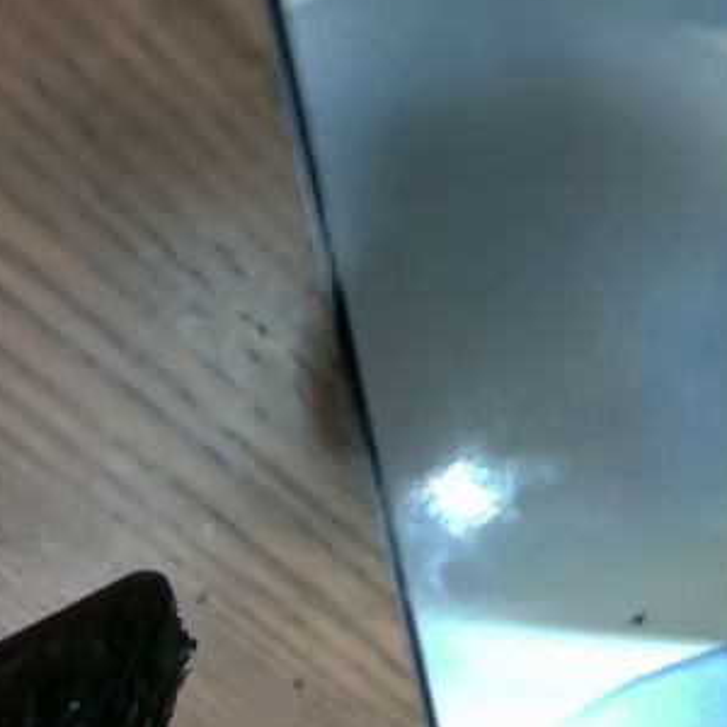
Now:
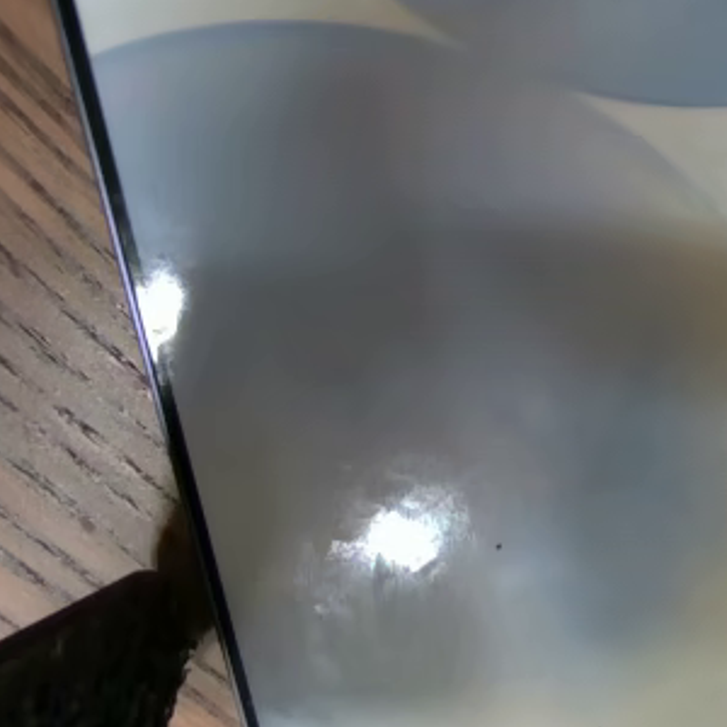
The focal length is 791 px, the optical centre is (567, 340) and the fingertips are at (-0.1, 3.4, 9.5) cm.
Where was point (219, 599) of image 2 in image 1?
[377, 474]
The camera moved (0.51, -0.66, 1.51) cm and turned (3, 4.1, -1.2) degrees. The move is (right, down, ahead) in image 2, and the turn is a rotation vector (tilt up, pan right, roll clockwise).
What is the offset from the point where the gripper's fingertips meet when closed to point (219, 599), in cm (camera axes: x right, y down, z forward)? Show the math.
Match in image 1: (377, 474)
Lens distortion: small
Without the rotation = (377, 474) rotated by (-3, -4.1, 1.2) degrees = (310, 515)
Shift in x = 310 - 219 = 91 px
Pixels from centre = 310 - 567 = -257 px
Depth = (focal length × move right - pixels from centre × move ahead) / shift = (791 × 0.51 - (-257) × 1.51) / 91 = (403.41 - (-388.07)) / 91 = 791.48 / 91 = 8.7 cm
Right of the camera = (x - centre x) × depth / focal length = (219 - 567) × 8.7 / 791 = -3.8 cm
Down from the camera = (y - centre y) × depth / focal length = (599 - 340) × 8.7 / 791 = 2.8 cm
From the fingertips = (right, down, depth) - fingertips = (-3.8, 2.8, 8.7) - (-0.1, 3.4, 9.5) = (-3.7, -0.6, -0.8) cm
Between the fingers? maybe
